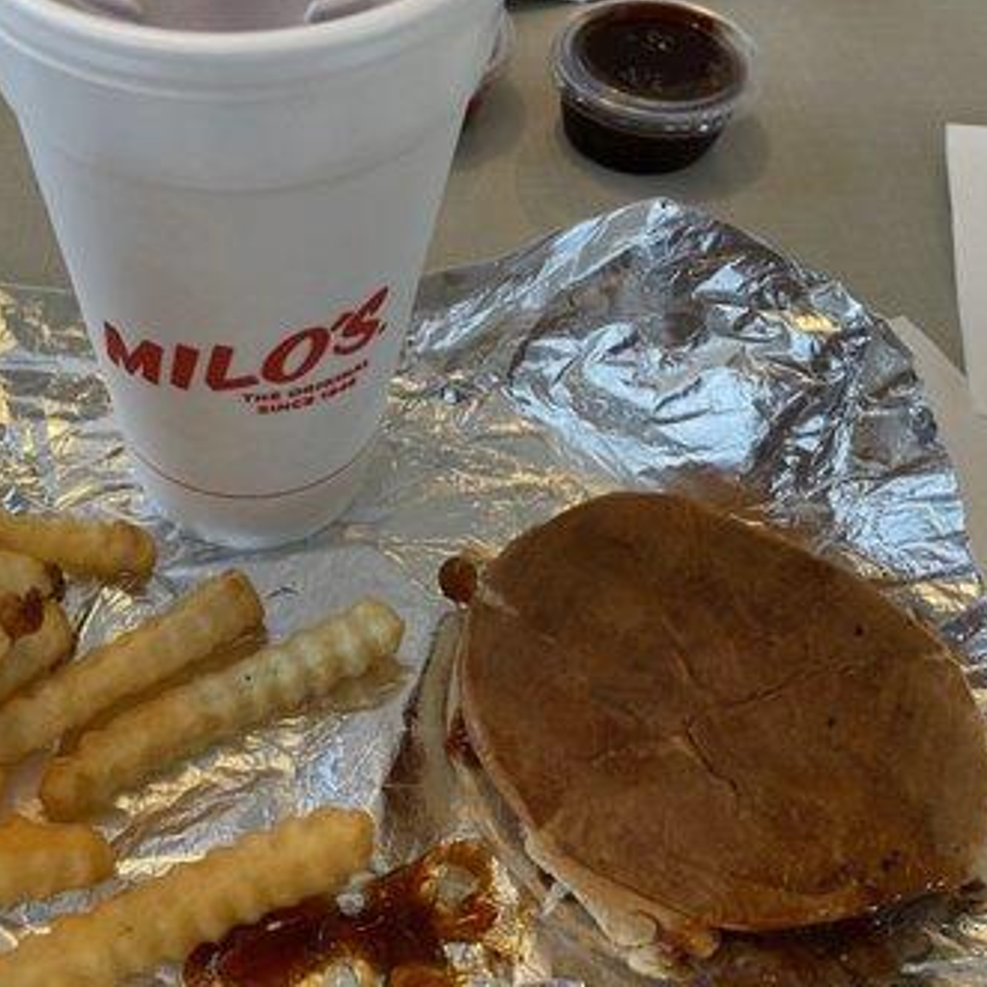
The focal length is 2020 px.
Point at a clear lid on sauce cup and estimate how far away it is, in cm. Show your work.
Pixel: (654, 67)
Opposite edges: (556, 58), (755, 76)
Span in the image = √((755 - 556)² + (76 - 58)²) = 200 px
Actual span ≈ 5.4 cm
Depth = focal length · actual span / span in the image = 2020 · 5.4 / 200 = 54.5 cm
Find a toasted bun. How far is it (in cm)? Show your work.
Pixel: (717, 723)
Opposite edges: (472, 609), (985, 848)
Span in the image = √((985 - 472)² + (848 - 609)²) = 566 px
Actual span ≈ 11.3 cm
Depth = focal length · actual span / span in the image = 2020 · 11.3 / 566 = 40.3 cm
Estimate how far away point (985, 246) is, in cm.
52.8
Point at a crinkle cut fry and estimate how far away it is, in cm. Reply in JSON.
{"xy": [102, 678], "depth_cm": 41.5}
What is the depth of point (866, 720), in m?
0.406
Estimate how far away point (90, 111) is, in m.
0.357
